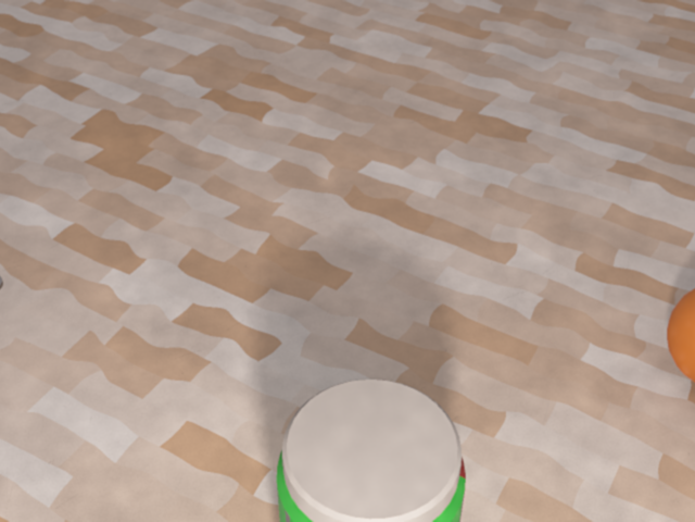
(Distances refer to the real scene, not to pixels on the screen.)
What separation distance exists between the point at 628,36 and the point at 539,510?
2.042 feet

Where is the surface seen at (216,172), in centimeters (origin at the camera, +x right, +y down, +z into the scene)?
(-11.4, -7.7, 81.3)

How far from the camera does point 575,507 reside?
1.837 feet

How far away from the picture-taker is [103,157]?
82.9cm

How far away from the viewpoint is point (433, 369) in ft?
2.108

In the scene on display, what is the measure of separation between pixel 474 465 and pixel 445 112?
0.407 meters

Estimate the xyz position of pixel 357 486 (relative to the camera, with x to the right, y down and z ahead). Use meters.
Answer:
(0.004, 0.096, 0.394)

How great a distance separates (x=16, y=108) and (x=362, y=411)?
604 millimetres

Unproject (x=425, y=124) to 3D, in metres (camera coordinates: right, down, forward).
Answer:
(0.073, -0.128, 0.871)

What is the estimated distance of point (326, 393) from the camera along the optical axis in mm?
432

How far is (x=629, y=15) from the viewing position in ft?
3.403

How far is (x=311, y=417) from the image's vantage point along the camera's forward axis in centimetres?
42.2

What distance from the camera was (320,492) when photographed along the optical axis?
15.43 inches

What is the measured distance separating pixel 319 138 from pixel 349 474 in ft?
1.635

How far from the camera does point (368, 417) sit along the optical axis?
16.61 inches

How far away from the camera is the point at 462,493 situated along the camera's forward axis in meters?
0.414

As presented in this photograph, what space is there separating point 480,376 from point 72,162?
417 millimetres
